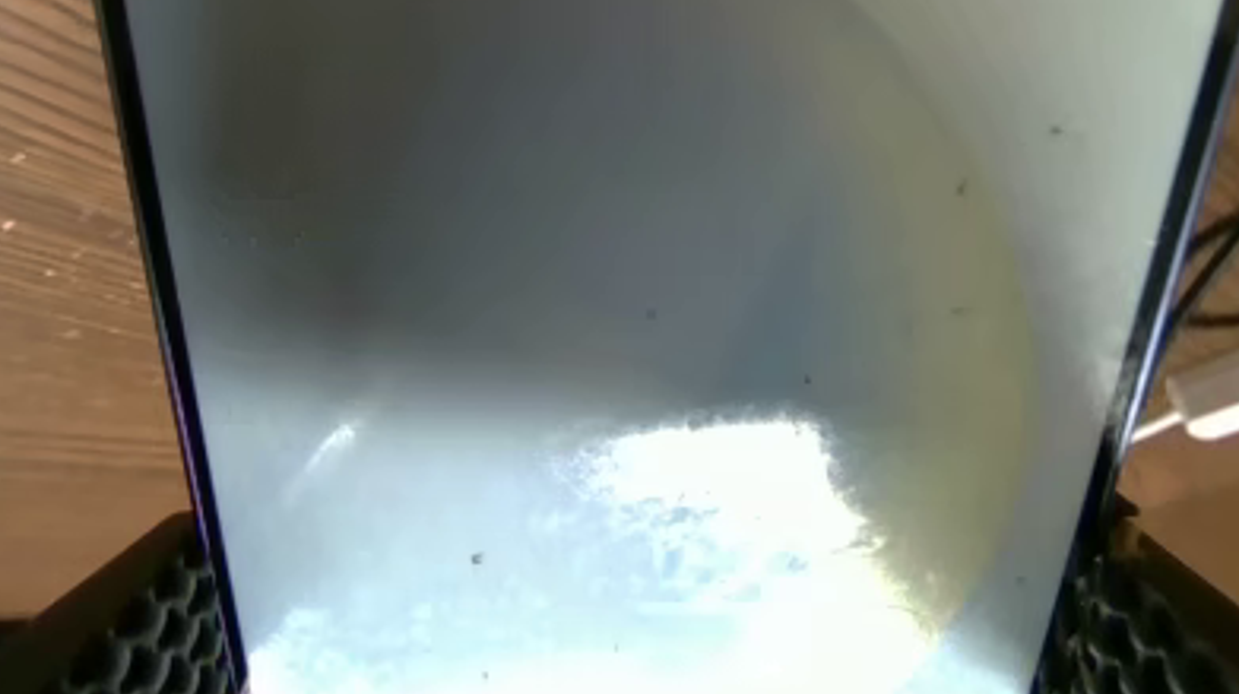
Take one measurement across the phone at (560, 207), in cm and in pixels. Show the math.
Real size ≈ 7.5 cm
Endpoints: (137, 207), (1196, 207)
Size in pixels = 1196 − 137 = 1059 px
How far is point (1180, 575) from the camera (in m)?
0.079
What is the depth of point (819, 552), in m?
0.085
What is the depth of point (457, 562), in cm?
8.5
